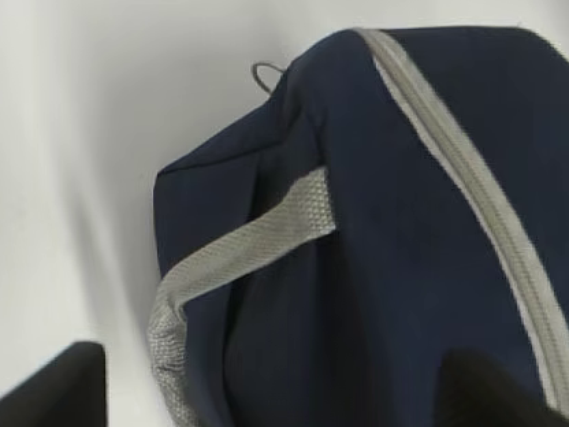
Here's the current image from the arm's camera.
[request] Distance, the spot at (341, 249) to the bag seen at (401, 244)? No need to be exact. Answer "not visible" if you can't see it.
[reply] 0.02 m.
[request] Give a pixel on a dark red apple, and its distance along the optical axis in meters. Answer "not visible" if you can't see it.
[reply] not visible
